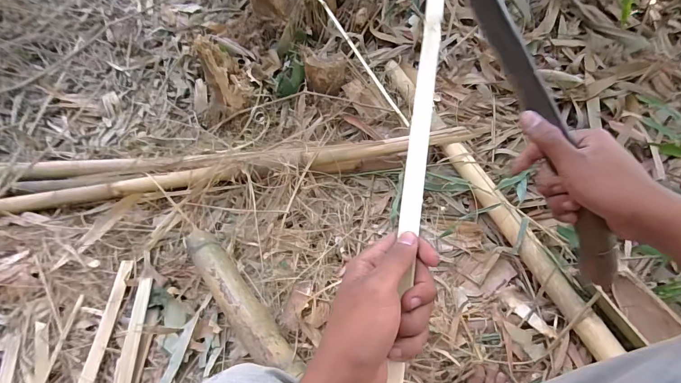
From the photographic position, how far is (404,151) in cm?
94.3

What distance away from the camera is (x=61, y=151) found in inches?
44.57

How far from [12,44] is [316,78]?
1.178 metres

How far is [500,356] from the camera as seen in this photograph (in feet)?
2.135

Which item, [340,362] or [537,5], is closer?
[340,362]

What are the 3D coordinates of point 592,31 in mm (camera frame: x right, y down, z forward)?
(826, -522, 1109)

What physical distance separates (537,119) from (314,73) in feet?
2.590

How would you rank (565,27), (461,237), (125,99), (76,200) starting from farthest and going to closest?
(125,99) → (565,27) → (76,200) → (461,237)

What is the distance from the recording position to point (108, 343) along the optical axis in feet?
2.470

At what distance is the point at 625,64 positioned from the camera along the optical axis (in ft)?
3.399

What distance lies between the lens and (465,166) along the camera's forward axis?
0.838 metres

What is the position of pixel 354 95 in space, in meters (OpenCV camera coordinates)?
(0.042, -0.277, 1.027)

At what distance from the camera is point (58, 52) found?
4.743 feet

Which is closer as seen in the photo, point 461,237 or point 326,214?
point 461,237

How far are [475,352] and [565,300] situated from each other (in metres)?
0.188

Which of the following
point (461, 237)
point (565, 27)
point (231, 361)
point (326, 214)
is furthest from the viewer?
point (565, 27)

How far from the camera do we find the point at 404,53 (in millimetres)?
1122

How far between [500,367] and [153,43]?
63.51 inches

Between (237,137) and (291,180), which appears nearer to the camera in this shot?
(291,180)

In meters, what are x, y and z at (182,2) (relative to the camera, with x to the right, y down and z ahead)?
(-0.696, -0.843, 1.647)

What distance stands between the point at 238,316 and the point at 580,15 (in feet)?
4.542

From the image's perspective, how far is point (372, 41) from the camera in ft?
3.820

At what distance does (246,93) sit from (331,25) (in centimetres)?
37.0
